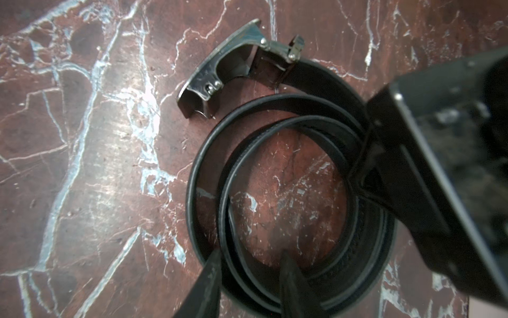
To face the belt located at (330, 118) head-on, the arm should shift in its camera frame up.
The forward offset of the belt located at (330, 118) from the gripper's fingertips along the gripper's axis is 0.06m.
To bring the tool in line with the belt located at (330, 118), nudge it right.
